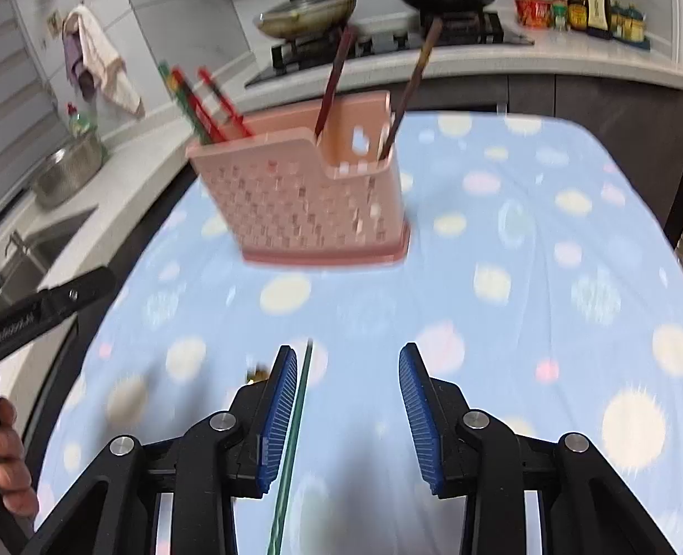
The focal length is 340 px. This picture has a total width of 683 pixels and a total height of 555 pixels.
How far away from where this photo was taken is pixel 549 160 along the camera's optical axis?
1.235ft

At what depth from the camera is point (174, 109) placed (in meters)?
0.748

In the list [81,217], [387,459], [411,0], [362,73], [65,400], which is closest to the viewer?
[387,459]

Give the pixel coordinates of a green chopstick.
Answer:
(288, 464)

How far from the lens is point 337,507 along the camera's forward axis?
0.627ft

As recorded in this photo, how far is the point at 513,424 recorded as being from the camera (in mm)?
198

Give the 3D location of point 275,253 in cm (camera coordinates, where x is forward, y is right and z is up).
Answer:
(35.1, -6.8, 2.5)

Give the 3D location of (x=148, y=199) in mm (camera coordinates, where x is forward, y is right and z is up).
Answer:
(522, -337, 133)

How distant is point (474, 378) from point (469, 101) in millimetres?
664

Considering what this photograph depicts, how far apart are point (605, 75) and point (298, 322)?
0.837 metres

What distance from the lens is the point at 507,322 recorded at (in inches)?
9.87

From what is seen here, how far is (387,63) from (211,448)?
77.0cm

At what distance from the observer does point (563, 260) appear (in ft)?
0.895

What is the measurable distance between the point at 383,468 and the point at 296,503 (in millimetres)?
65

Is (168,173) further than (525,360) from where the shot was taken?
Yes

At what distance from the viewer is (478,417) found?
0.075 m

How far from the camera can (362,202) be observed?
0.282 meters
